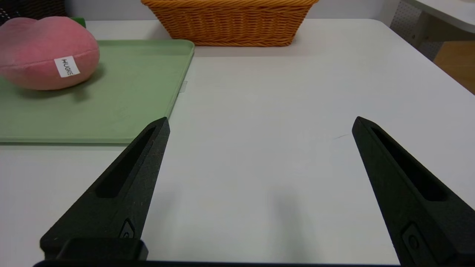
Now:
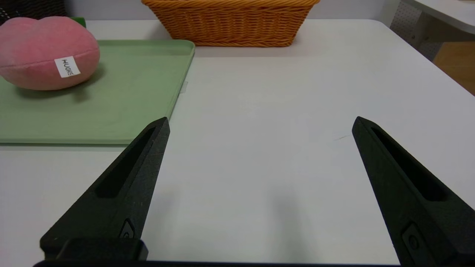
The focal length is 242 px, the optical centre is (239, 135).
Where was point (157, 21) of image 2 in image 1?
[157, 21]
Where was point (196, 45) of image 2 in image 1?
[196, 45]
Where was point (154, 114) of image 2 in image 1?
[154, 114]
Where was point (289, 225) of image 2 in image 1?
[288, 224]
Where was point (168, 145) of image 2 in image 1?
[167, 145]
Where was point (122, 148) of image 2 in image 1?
[123, 148]
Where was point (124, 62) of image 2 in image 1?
[124, 62]
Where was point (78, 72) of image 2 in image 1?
[78, 71]
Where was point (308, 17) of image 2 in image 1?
[307, 16]
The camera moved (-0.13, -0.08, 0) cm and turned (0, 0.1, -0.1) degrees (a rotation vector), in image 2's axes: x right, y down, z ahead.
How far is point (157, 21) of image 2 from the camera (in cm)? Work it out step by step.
Same point in image 1: (157, 21)
Lens distortion: small
With the camera's turn undone = (157, 21) rotated by (0, -0.1, 0.1) degrees = (157, 21)
Shift in x = 157 - 157 = 0 px, too small to triangulate
Estimated depth ≈ 56.6 cm
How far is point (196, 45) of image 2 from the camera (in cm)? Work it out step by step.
Same point in image 1: (196, 45)
Lens distortion: small
With the camera's turn undone = (196, 45) rotated by (0, -0.1, 0.1) degrees = (196, 45)
Shift in x = 196 - 196 = 0 px, too small to triangulate
Estimated depth ≈ 45.7 cm
